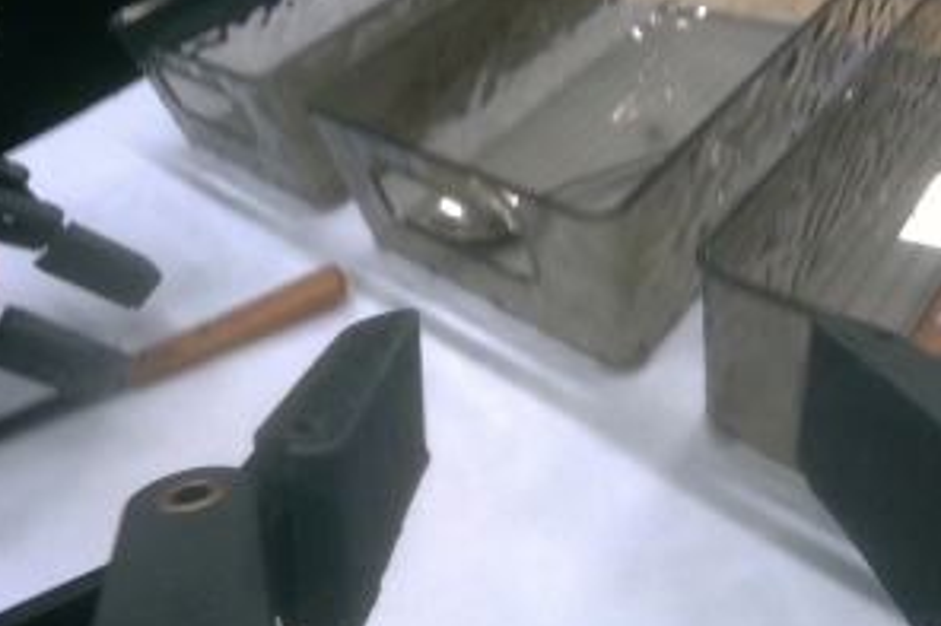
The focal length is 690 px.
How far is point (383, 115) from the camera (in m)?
0.30
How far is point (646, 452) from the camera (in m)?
0.23
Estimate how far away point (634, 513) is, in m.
0.22
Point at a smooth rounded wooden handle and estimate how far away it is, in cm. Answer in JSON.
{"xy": [309, 293], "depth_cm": 29.4}
